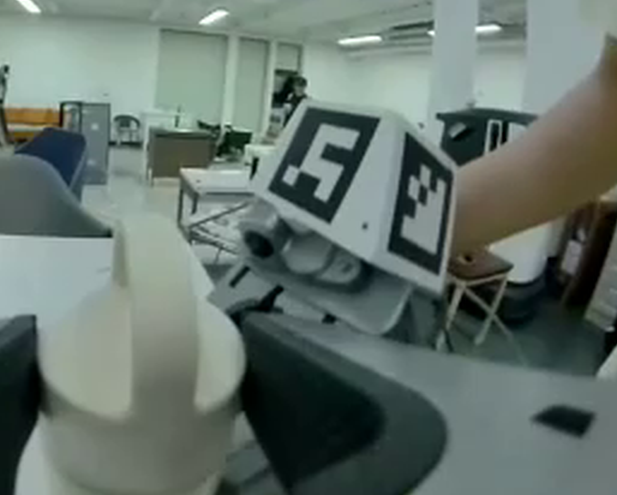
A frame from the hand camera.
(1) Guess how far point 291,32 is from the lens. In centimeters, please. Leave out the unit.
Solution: 484.9
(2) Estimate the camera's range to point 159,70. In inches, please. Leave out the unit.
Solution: 171.0
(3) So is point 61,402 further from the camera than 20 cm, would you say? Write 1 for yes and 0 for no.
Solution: 0
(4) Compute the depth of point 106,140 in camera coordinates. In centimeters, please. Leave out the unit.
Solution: 359.9
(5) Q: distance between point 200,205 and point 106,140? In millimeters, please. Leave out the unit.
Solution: 2598
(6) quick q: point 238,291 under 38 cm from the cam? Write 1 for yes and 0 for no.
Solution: 1
